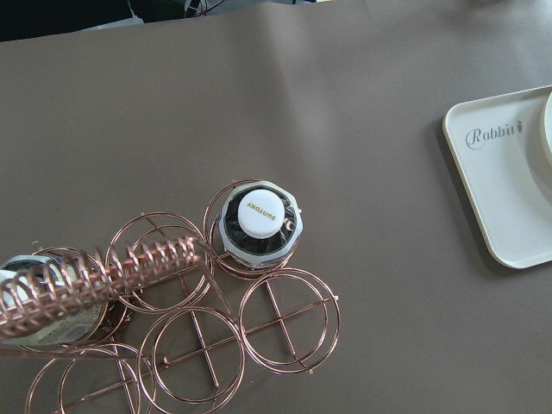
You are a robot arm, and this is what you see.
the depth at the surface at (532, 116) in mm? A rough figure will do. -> 539mm
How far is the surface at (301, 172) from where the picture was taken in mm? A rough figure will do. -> 495mm
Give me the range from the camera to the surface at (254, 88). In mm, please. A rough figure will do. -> 519mm
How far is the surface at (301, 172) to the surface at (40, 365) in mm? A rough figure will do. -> 356mm
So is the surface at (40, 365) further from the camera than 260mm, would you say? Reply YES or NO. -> YES
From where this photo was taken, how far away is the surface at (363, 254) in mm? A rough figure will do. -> 474mm
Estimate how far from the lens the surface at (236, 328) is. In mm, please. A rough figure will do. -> 433mm
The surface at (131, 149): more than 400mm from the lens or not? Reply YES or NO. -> YES
